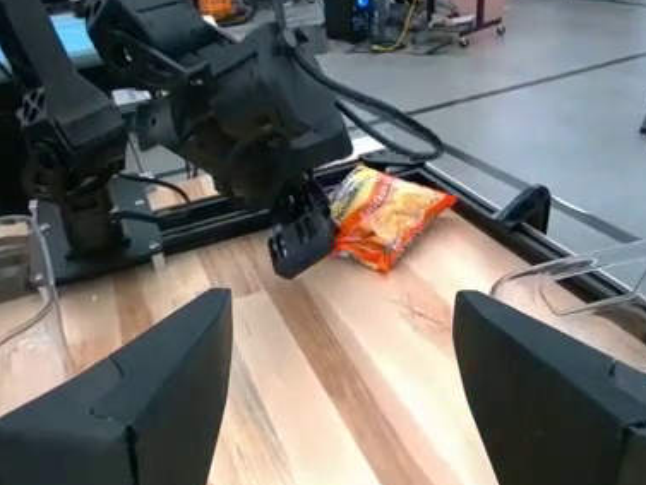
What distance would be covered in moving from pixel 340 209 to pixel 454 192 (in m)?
0.14

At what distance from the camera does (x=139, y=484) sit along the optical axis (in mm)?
61

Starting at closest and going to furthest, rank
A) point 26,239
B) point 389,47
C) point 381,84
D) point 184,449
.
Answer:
point 184,449 < point 26,239 < point 381,84 < point 389,47

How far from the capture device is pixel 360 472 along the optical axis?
0.34 meters

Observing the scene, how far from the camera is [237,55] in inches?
14.45

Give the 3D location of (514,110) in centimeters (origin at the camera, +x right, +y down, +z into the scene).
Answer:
(105.9, -73.4, 313.2)

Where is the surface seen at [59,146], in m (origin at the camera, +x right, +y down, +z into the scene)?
(-0.222, -0.081, 0.455)

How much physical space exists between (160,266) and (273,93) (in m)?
0.25

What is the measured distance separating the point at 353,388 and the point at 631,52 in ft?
14.25

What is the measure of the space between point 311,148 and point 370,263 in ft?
0.48

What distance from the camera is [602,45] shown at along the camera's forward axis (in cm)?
410.5

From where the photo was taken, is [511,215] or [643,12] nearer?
[511,215]

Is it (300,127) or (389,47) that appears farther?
(389,47)

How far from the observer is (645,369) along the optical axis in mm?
391

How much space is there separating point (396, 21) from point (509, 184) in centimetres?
294.2

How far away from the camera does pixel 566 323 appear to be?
0.43 metres

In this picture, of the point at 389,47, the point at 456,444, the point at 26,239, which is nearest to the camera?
the point at 456,444

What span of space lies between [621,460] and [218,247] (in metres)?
0.52

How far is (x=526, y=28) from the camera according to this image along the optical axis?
15.790ft

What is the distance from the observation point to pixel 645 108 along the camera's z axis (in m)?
3.00

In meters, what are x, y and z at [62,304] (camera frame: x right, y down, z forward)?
(-0.240, 0.057, 0.506)

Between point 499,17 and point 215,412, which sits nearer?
point 215,412

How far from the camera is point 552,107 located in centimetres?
314.0
